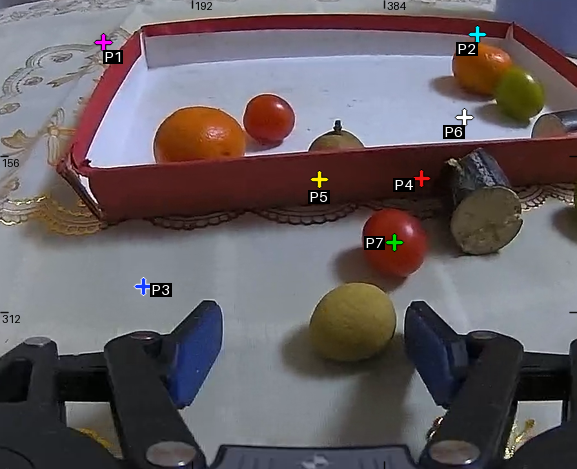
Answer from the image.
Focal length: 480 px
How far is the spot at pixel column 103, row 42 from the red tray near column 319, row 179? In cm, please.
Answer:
32.1 cm
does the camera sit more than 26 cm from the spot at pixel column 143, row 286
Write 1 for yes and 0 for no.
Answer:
0
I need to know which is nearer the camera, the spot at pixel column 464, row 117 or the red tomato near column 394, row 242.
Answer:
the red tomato near column 394, row 242
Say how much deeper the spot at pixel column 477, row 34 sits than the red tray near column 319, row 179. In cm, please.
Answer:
15.4 cm
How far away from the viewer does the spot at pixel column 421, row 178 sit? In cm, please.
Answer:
21.6 cm
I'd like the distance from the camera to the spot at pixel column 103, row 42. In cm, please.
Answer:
41.3 cm
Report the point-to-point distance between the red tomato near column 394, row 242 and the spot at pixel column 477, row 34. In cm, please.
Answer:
27.7 cm
